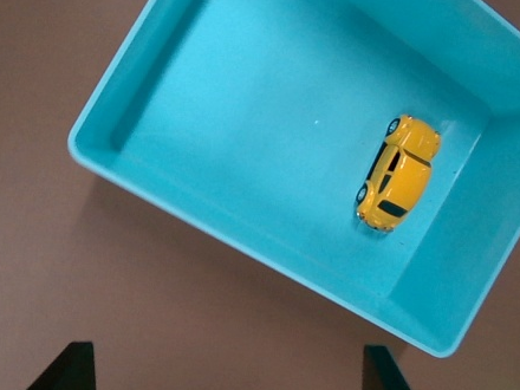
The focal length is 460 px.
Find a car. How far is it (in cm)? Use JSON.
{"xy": [397, 173], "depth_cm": 39.5}
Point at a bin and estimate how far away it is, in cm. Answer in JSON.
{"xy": [261, 80], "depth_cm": 39.8}
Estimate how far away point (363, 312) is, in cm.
33.6
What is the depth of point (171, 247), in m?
0.396
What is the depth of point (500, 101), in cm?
42.9
